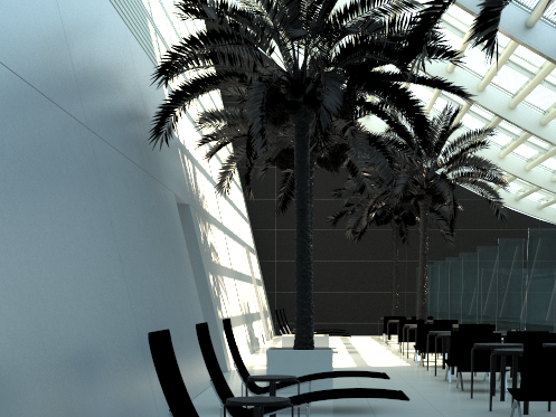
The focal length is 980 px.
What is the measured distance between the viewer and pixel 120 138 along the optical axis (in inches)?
512

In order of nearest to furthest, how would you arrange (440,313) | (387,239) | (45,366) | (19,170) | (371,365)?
(45,366), (19,170), (371,365), (440,313), (387,239)

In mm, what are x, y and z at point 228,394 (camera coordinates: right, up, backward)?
(-507, -1852, -9774)

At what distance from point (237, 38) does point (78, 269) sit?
23.9 feet

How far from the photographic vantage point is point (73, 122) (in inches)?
406

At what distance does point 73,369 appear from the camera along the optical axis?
772 centimetres

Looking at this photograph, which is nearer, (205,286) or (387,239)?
(205,286)

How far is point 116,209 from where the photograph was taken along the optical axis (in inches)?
451

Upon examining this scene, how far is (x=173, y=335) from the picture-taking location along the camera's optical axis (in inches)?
521

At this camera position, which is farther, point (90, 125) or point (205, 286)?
point (205, 286)

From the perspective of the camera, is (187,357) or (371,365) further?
(371,365)

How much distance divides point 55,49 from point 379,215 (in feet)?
87.3

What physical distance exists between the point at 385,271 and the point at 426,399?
26353mm

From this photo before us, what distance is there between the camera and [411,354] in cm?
2493

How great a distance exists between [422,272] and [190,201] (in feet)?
34.7

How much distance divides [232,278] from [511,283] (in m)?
7.72

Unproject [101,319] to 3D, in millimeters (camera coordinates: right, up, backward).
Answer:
(-1654, -1024, -9179)

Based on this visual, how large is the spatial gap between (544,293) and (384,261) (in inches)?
885

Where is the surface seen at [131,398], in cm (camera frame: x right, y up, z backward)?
(-146, -185, -955)

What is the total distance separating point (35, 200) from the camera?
8.01 m

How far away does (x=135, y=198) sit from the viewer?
13.0 m

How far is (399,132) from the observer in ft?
53.8

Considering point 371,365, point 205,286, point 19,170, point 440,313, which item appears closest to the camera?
point 19,170
